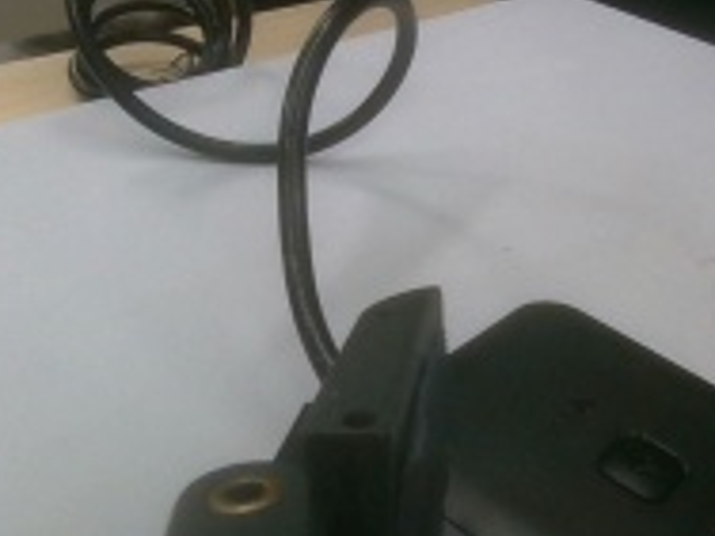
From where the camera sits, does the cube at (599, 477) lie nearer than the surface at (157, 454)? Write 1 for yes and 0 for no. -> 1
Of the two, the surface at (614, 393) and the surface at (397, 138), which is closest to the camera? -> the surface at (614, 393)
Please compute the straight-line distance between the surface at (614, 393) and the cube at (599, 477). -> 0.021 meters
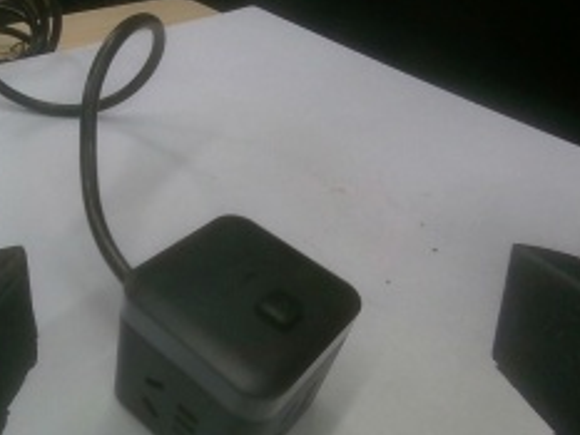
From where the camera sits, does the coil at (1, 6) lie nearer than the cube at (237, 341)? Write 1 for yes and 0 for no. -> 0
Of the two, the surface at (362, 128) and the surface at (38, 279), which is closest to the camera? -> the surface at (38, 279)
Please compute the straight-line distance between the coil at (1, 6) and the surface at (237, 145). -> 0.222 meters
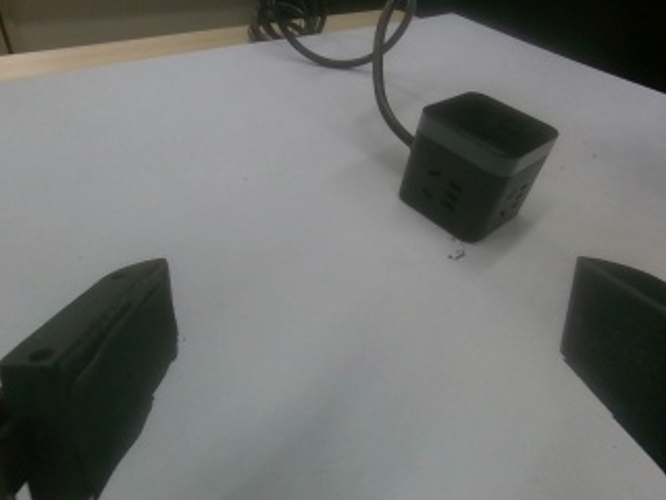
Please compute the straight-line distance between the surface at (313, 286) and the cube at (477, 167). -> 0.102 meters
